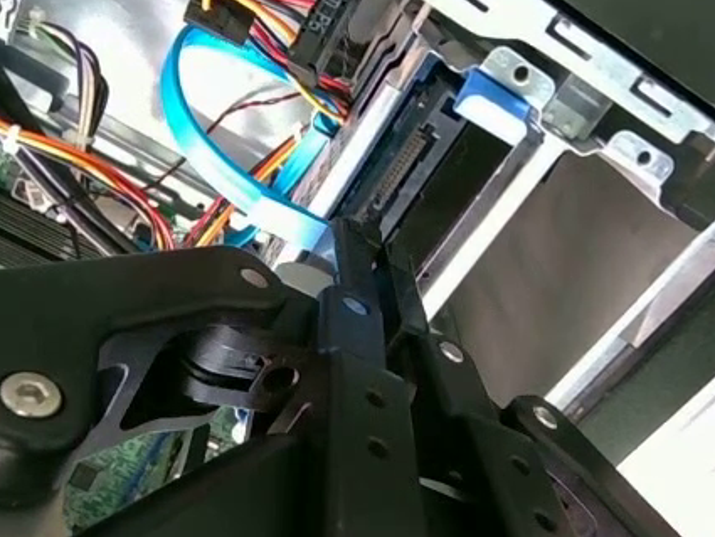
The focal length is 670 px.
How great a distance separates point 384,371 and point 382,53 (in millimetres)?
150

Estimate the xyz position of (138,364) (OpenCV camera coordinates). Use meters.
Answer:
(-0.032, 0.014, 0.094)

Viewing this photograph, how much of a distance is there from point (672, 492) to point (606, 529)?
14.59 inches

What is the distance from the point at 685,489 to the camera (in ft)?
1.37

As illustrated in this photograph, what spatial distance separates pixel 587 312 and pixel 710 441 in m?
0.24

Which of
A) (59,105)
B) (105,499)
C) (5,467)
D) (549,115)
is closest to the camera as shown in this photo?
(5,467)

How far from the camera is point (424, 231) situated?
17.5 cm

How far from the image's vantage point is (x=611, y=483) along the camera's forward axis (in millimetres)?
105

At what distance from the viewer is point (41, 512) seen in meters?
0.07

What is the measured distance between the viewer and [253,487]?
0.08 m

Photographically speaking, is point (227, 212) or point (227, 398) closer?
point (227, 398)

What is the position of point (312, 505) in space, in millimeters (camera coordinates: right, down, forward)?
(-5, 27, 74)

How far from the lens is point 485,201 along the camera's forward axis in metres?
0.17

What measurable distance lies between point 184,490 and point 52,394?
0.059 feet

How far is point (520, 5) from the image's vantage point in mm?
136

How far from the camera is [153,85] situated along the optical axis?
0.31m

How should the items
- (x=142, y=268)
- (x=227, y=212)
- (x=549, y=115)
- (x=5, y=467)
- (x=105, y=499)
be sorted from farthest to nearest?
(x=105, y=499)
(x=227, y=212)
(x=549, y=115)
(x=142, y=268)
(x=5, y=467)

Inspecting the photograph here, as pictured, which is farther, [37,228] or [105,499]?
[105,499]

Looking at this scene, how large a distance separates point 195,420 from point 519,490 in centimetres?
5.7

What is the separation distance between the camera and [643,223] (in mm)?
208

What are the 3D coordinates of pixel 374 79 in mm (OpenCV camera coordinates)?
(5, -57, 206)

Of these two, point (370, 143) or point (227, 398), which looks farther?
point (370, 143)
